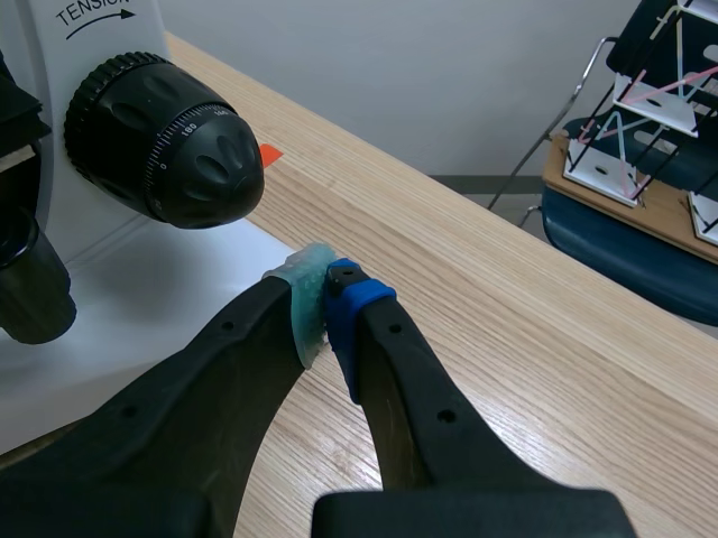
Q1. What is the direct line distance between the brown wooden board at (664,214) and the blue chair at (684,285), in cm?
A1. 16.7 cm

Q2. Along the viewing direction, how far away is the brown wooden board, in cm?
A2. 91.0 cm

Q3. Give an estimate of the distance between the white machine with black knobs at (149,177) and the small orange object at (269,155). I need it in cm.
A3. 22.4 cm

